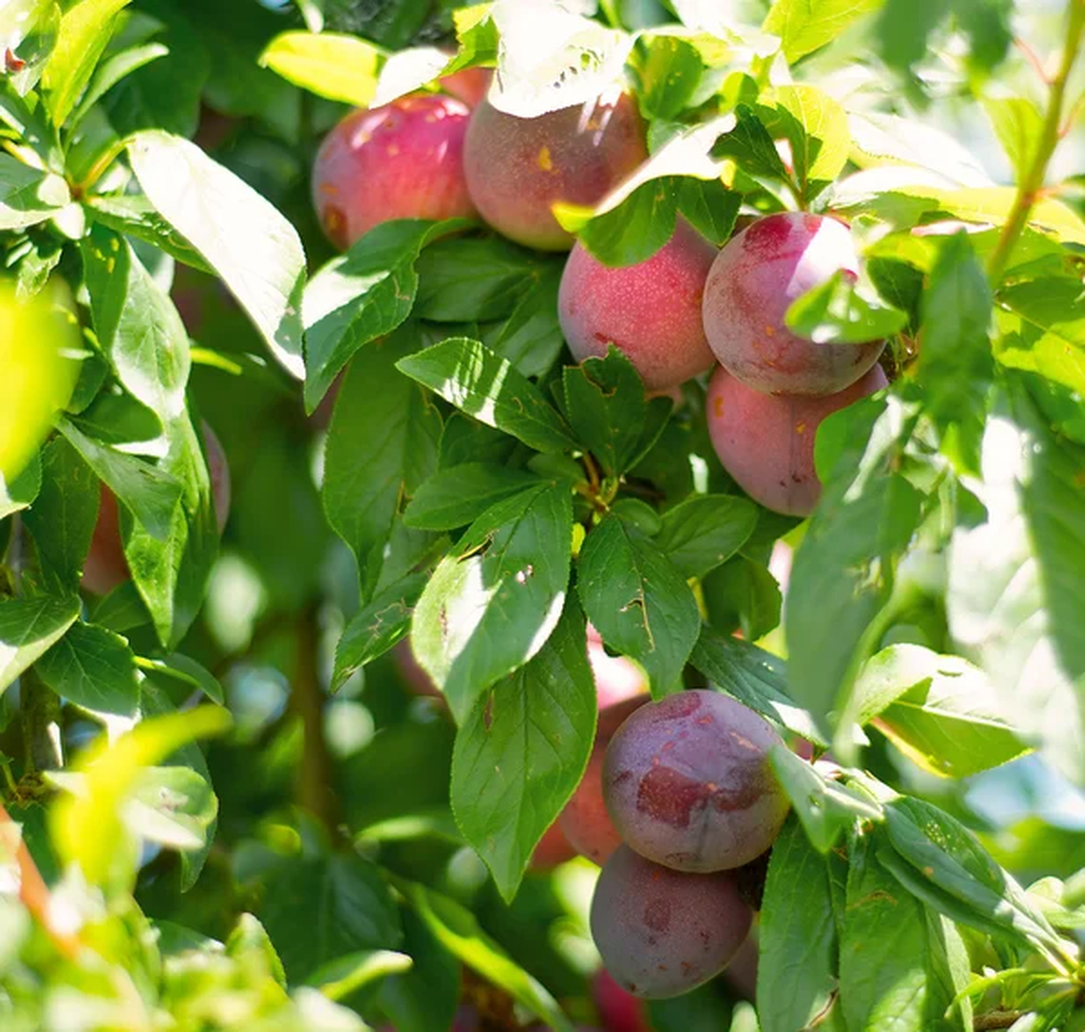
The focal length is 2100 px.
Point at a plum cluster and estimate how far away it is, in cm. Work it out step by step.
Location: (639, 297)
Edge pixels: (357, 112), (856, 400)
Apparent span = √((856 - 357)² + (400 - 112)²) = 576 px
Physical span ≈ 15.4 cm
Depth = focal length × physical span / apparent span = 2100 × 15.4 / 576 = 56.1 cm
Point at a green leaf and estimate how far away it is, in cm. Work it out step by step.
Location: (850, 557)
Edge pixels: (814, 716), (883, 402)
Apparent span = √((883 - 814)² + (716 - 402)²) = 321 px
Physical span ≈ 6.9 cm
Depth = focal length × physical span / apparent span = 2100 × 6.9 / 321 = 45.1 cm
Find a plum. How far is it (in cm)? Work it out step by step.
Location: (695, 783)
Edge pixels: (632, 716), (760, 853)
Apparent span = √((760 - 632)² + (853 - 716)²) = 187 px
Physical span ≈ 4.9 cm
Depth = focal length × physical span / apparent span = 2100 × 4.9 / 187 = 55.0 cm
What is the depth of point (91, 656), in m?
0.527
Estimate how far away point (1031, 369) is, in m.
0.492
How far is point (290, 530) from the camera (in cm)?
75.9
